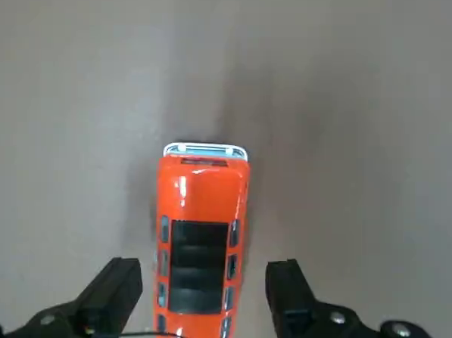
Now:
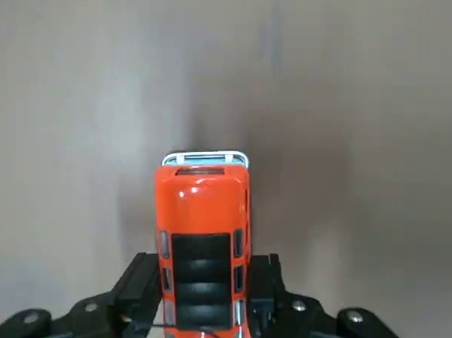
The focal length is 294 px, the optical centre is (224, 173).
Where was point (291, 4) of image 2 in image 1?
out of view
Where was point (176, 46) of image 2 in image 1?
out of view
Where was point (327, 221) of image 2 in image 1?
out of view
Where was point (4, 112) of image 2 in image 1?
out of view
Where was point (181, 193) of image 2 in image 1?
moved
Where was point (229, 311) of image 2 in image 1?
moved
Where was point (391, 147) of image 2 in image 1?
out of view
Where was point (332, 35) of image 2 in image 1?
out of view
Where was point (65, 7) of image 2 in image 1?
out of view
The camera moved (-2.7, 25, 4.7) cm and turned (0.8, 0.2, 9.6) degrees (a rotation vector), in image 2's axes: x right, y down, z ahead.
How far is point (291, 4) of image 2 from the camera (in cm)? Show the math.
Same point in image 1: out of view, so can't triangulate
Estimated depth ≈ 16.8 cm
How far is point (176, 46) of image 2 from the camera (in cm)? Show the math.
Same point in image 1: out of view, so can't triangulate
Estimated depth ≈ 16.7 cm
